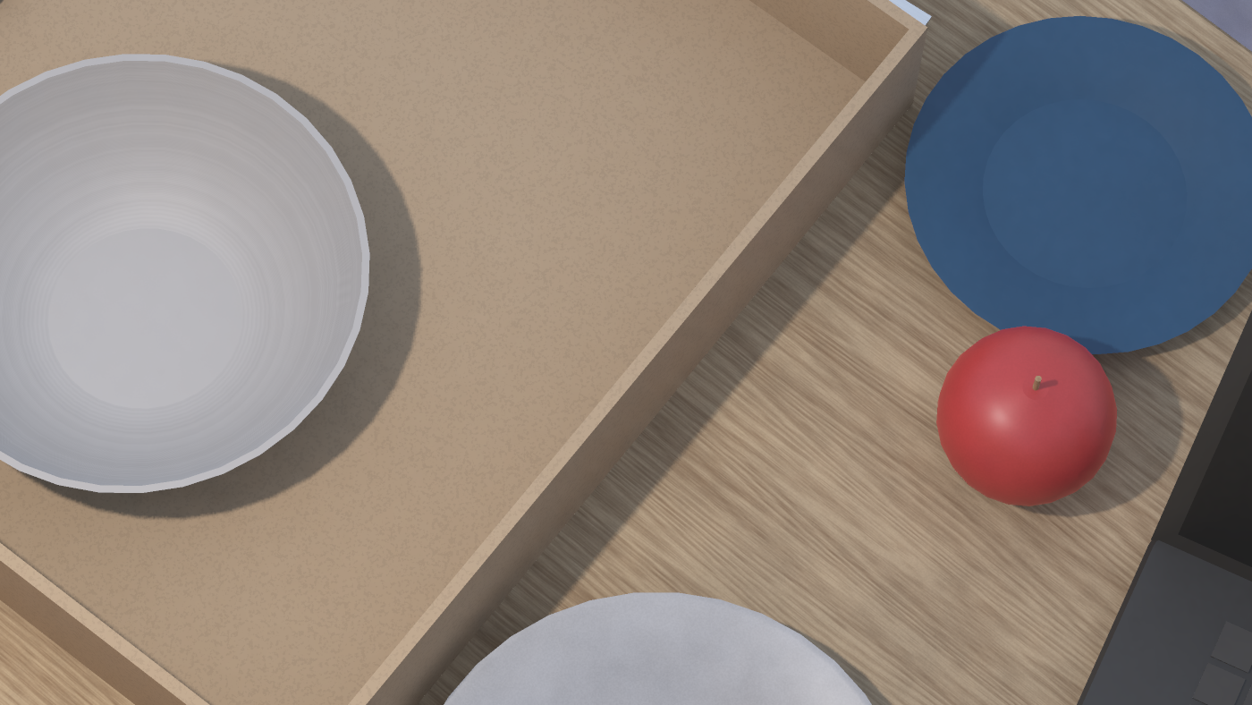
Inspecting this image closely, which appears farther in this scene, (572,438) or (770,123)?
(770,123)

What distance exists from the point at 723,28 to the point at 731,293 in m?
0.14

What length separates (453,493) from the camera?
1.67 metres

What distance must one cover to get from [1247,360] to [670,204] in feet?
0.90

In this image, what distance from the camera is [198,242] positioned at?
170.3 centimetres

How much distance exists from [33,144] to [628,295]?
0.820 ft

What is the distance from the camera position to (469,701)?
5.316ft

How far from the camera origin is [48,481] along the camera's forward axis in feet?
5.48

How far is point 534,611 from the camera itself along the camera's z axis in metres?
1.66

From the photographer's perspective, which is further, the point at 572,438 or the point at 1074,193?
the point at 1074,193

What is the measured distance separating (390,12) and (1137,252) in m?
0.33

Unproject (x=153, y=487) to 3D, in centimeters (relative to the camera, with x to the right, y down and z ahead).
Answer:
(-18.3, 5.2, 160.9)

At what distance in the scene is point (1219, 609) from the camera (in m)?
1.65

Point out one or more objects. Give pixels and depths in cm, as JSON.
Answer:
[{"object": "plate", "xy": [1085, 182], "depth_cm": 172.2}]

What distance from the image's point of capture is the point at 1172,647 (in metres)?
1.64

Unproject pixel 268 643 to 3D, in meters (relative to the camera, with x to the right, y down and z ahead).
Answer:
(-0.142, 0.116, 1.647)

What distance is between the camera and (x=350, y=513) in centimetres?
166.6
